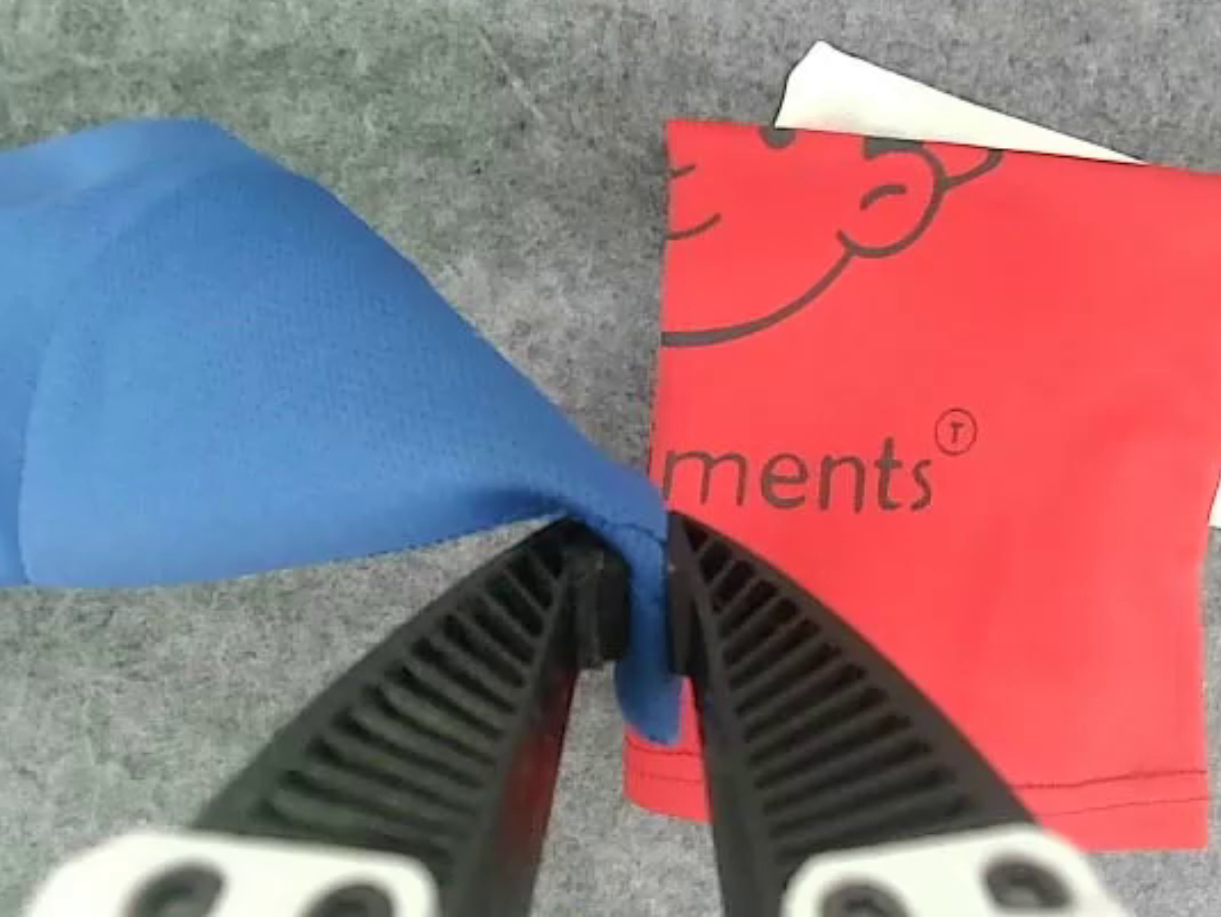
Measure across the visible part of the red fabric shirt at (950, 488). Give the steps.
Physical size ≈ 13.4 cm
Edges: (653, 457), (1205, 515)
Size in pixels = √((1205 - 653)² + (515 - 457)²) = 555 px
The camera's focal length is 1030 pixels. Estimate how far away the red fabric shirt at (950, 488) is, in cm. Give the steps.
Distance = focal length · physical size / size in pixels = 1030 · 13.4 / 555 = 24.9 cm
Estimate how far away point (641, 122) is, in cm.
25.5
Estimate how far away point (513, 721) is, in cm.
9.5
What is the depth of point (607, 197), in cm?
25.6
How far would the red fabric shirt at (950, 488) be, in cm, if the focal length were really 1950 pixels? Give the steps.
Distance = focal length · physical size / size in pixels = 1950 · 13.4 / 555 = 47.1 cm
